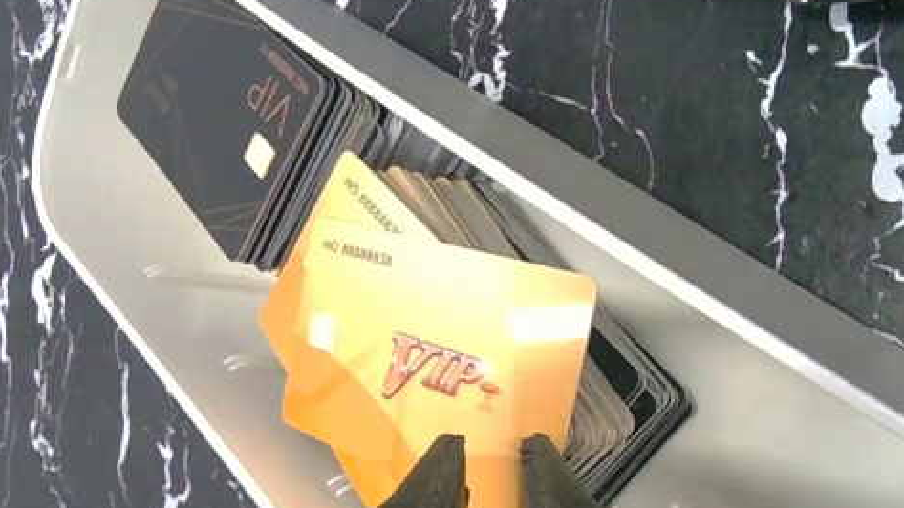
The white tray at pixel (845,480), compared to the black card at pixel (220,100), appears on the right side in the image.
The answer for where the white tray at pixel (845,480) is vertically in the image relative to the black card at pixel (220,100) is down.
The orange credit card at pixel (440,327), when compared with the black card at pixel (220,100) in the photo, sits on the right.
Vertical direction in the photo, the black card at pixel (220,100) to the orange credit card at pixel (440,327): down.
